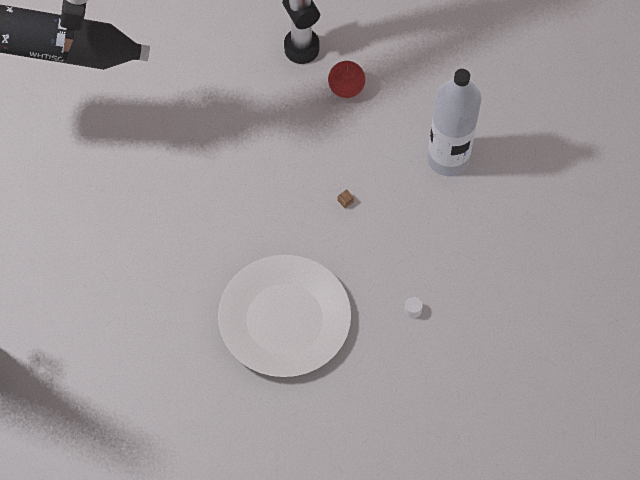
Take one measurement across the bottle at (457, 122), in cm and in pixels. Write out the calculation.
True size ≈ 8.4 cm
Edge pixels: (433, 118), (475, 126)
Size in pixels = √((475 - 433)² + (126 - 118)²) = 43 px
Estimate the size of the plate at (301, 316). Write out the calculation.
True size ≈ 25.7 cm
Edge pixels: (218, 316), (350, 316)
Size in pixels = 350 - 218 = 132 px
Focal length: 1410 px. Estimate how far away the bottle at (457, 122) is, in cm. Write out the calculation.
Depth = focal length · true size / size in pixels = 1410 · 8.4 / 43 = 275.4 cm
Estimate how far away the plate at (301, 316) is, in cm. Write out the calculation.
Depth = focal length · true size / size in pixels = 1410 · 25.7 / 132 = 274.5 cm
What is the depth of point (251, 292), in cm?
278.5
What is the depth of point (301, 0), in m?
2.850
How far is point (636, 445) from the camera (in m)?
2.655
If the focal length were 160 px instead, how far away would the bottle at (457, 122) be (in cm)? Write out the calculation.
Depth = focal length · true size / size in pixels = 160 · 8.4 / 43 = 31.3 cm
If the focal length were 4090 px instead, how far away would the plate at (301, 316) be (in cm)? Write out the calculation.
Depth = focal length · true size / size in pixels = 4090 · 25.7 / 132 = 796.3 cm
